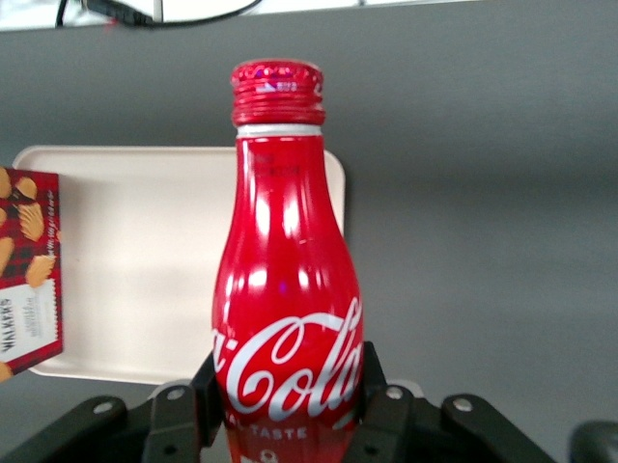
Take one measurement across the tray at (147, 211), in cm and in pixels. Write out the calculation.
Physical size ≈ 27.1 cm
Edge pixels: (122, 381), (124, 147)
Apparent size = sqrt((124 - 122)^2 + (381 - 147)^2) = 234 px
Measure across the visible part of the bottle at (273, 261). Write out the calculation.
Physical size ≈ 3.8 cm
Edge pixels: (221, 261), (351, 261)
Apparent size = 351 - 221 = 130 px
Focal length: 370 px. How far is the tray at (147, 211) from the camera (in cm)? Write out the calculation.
Distance = focal length * physical size / apparent size = 370 * 27.1 / 234 = 42.9 cm
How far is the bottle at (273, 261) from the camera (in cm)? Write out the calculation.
Distance = focal length * physical size / apparent size = 370 * 3.8 / 130 = 10.8 cm
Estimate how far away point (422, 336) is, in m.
0.394
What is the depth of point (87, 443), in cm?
9.0
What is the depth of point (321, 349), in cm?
10.2
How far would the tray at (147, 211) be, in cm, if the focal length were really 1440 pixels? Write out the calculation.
Distance = focal length * physical size / apparent size = 1440 * 27.1 / 234 = 166.8 cm
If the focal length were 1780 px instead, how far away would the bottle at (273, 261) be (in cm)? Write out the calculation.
Distance = focal length * physical size / apparent size = 1780 * 3.8 / 130 = 52.0 cm
